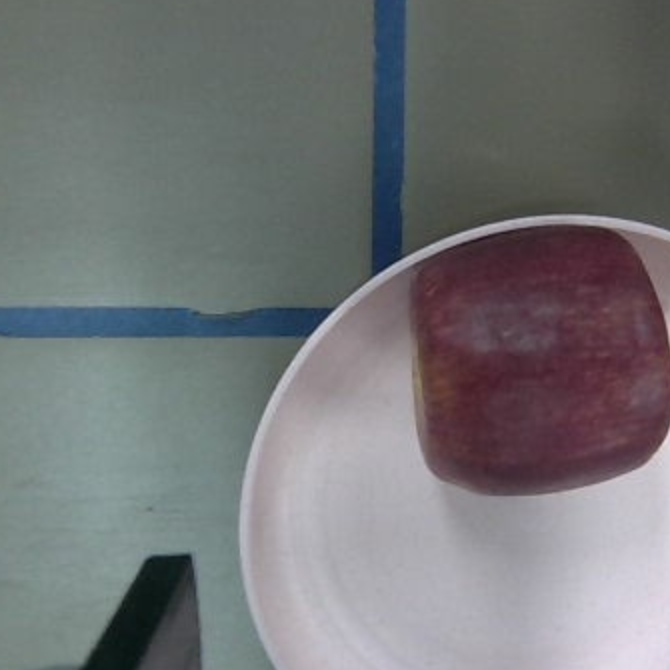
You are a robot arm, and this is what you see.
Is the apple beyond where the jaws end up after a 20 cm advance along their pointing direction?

Nope.

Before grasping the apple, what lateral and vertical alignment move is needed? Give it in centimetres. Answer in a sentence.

The offset is 2.0 cm to the right and 1.6 cm up.

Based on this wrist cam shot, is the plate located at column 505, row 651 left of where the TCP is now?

Nope.

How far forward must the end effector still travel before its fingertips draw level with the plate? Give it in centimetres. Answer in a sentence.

That'd be 14.9 cm.

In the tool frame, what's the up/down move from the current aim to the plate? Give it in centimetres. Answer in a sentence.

It's 9.8 cm down.

